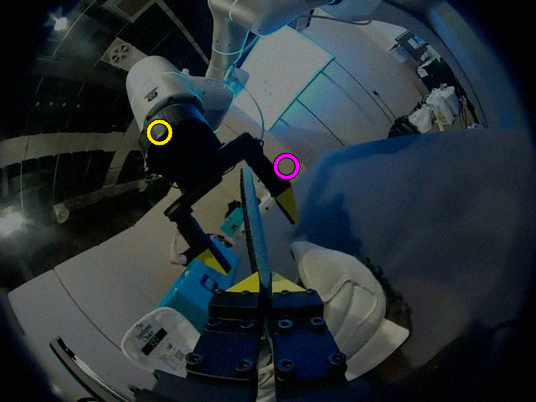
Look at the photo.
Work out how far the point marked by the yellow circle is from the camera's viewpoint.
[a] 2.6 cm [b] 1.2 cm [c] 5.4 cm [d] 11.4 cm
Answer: d
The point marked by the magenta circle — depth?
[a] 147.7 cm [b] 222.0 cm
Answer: b
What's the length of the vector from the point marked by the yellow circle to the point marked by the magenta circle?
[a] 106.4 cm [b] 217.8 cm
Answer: b
